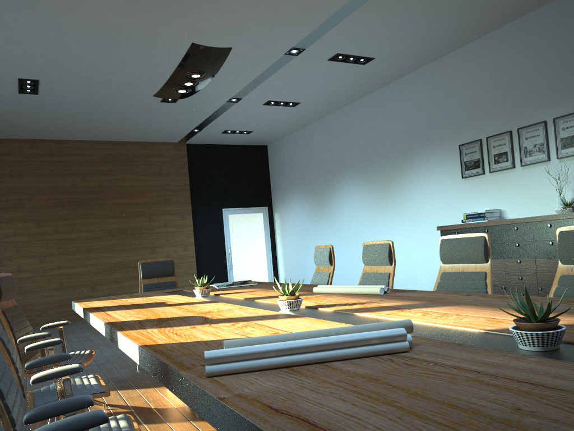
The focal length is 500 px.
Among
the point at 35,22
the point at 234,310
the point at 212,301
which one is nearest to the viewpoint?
the point at 234,310

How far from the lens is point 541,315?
4.68 feet

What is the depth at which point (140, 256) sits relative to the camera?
35.5 ft

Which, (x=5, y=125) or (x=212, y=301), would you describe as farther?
(x=5, y=125)

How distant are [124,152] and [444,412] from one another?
1077cm

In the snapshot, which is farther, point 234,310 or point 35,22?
point 35,22

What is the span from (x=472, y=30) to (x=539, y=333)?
611cm

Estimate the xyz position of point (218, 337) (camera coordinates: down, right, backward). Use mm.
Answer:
(401, -276, -2014)

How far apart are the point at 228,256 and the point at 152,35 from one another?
6.74 metres

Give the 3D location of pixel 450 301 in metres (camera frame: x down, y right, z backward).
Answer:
(0.31, 0.82, -2.50)

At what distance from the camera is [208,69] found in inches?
150

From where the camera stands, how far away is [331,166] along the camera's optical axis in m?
10.1

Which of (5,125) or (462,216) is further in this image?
(5,125)

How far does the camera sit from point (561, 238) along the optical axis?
8.84 ft

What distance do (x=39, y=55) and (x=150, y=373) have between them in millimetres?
5625

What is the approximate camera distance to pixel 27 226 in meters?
9.83

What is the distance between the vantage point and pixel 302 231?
11.3 m

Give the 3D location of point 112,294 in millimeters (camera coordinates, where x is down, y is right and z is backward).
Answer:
(1192, -3693, -10501)

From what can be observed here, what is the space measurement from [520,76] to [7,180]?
912cm

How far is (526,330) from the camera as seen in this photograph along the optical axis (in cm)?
140

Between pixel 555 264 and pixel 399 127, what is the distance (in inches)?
150

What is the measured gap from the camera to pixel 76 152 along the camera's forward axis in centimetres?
1032

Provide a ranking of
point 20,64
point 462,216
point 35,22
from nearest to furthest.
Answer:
point 35,22 → point 20,64 → point 462,216
